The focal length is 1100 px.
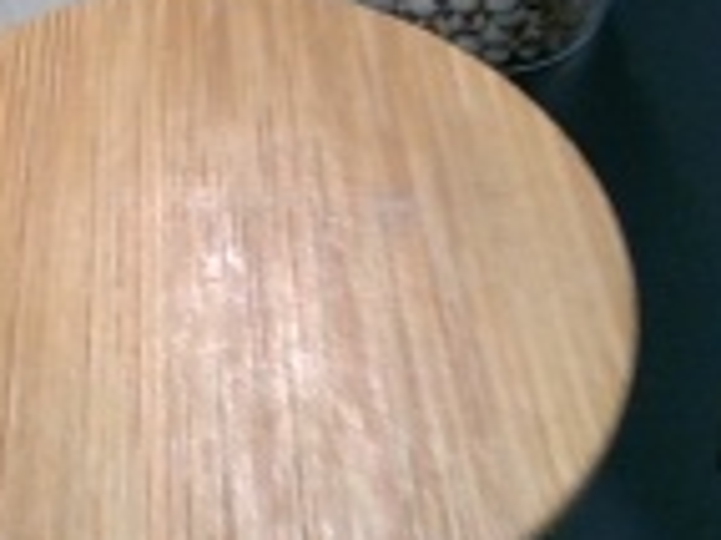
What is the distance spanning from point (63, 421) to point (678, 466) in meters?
0.15

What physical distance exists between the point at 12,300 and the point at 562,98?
0.20 metres

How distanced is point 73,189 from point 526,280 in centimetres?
5.9

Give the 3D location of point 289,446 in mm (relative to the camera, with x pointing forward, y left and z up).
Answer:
(124, 8, -19)

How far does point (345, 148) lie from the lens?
0.15 m

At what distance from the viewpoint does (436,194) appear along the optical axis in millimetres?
150

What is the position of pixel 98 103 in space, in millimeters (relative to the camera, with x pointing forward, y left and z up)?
(152, 37, 24)

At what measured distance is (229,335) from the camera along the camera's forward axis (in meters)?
0.13

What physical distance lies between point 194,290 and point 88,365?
0.02 m

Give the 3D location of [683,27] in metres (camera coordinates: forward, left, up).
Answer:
(0.322, -0.087, 0.068)

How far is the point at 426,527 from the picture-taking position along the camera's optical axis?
12.0 cm

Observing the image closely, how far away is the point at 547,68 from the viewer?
0.30 metres

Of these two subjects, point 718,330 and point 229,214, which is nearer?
point 229,214

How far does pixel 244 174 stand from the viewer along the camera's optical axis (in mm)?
148

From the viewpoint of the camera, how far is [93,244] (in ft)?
0.45

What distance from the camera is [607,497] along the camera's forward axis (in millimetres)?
226

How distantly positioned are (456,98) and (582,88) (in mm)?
148

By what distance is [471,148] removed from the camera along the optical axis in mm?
156

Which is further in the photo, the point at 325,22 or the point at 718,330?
the point at 718,330

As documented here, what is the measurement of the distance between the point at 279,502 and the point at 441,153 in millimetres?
57
